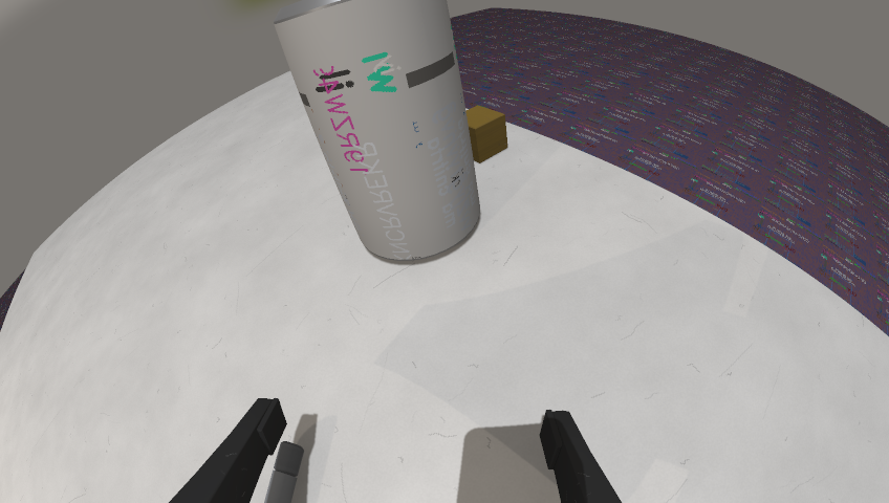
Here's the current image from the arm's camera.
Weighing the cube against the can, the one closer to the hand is the can.
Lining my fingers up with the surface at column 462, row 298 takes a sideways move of 2 cm to the right.
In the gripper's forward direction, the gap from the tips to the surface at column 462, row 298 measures 6 cm.
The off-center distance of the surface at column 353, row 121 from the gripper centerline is 2 cm to the left.
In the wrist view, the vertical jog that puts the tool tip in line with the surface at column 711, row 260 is 3 cm up.
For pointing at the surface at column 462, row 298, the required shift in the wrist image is up.
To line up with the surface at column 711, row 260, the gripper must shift right.
